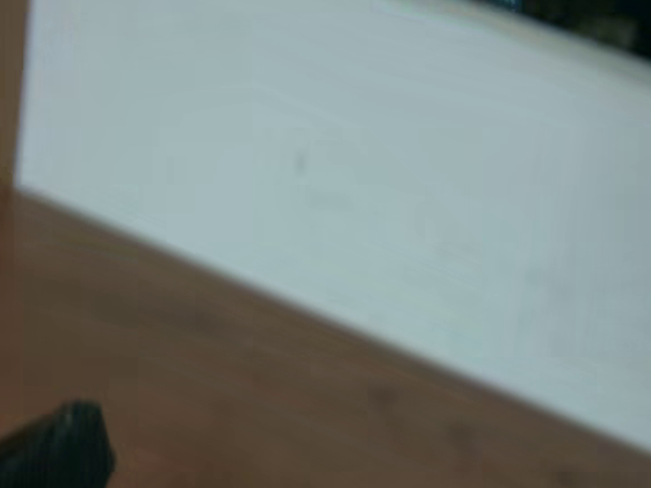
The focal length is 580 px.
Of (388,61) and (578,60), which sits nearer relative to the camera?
(578,60)

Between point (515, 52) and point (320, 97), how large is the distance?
204 mm

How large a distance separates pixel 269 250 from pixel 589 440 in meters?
0.42

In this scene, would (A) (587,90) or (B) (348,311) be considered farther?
(B) (348,311)

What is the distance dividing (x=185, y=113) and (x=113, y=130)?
0.10 m

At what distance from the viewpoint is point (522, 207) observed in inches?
22.96

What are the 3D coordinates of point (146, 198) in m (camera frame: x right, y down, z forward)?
(-0.217, -0.056, 0.728)

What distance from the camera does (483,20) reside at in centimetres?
54.5

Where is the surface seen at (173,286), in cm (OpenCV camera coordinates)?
(-17.0, 4.7, 67.5)

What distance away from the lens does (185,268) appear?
2.351 feet

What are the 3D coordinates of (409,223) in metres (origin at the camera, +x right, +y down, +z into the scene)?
(0.093, -0.023, 0.629)

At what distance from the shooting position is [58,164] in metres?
0.75

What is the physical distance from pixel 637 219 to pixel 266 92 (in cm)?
40.6

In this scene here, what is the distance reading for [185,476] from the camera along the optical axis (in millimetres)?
455

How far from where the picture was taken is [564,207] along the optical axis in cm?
57.0

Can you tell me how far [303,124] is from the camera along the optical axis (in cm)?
63.0

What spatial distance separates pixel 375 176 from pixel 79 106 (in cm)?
37.1

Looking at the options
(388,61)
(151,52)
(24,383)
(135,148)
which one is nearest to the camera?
(24,383)

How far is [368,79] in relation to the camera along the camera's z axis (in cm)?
59.2

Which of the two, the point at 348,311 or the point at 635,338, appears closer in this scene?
the point at 635,338

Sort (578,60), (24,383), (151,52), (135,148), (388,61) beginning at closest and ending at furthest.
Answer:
(24,383)
(578,60)
(388,61)
(151,52)
(135,148)

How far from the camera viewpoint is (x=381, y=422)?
564 mm

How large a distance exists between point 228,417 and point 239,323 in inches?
5.56
